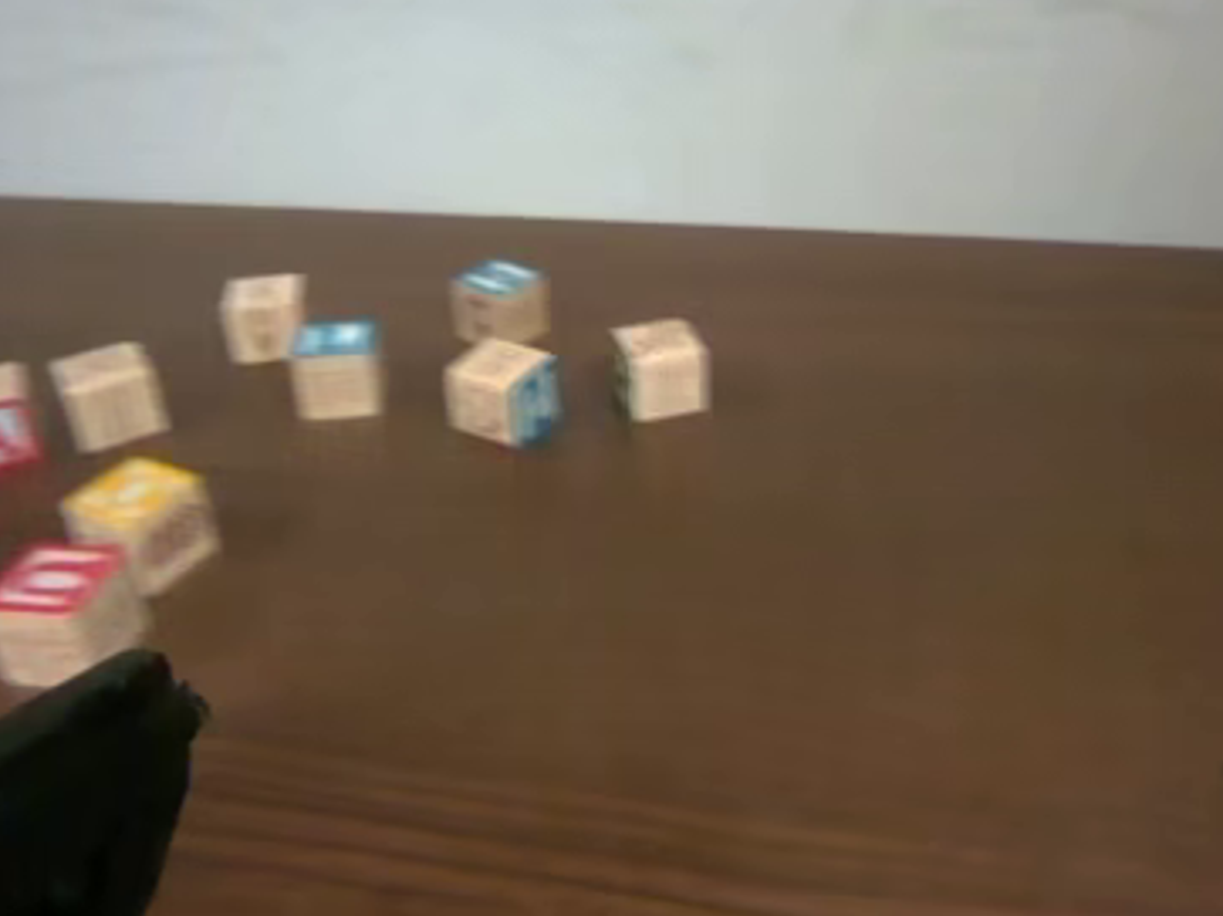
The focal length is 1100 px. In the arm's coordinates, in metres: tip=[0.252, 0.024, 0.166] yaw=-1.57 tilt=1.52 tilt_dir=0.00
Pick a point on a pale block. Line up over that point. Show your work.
Pale block: pixel (140, 512)
Going straight down, the gripper lands: below the image
Gap right in the image ≈ -0.187 m
Gap up in the image ≈ 0.216 m
Image right, in the arm's axes = (cos(yaw), sin(yaw)) = (cos(-1.57), sin(-1.57)) = (0.001, -1.000)
Image up, in the arm's axes = (-sin(yaw), cos(yaw)) = (1.000, 0.001)
Move = gap right * image right + gap up * image up = -0.187 * (0.001, -1.000) + 0.216 * (1.000, 0.001) = (0.216, 0.187) m
New position = tip + move = (0.252, 0.024) + (0.216, 0.187) = (0.468, 0.211) m
Distance to move = sqrt(0.216^2 + 0.187^2) = 0.286 m
Lined up before moving (within 0.02 m)? 0.286 >= 0.02, so no
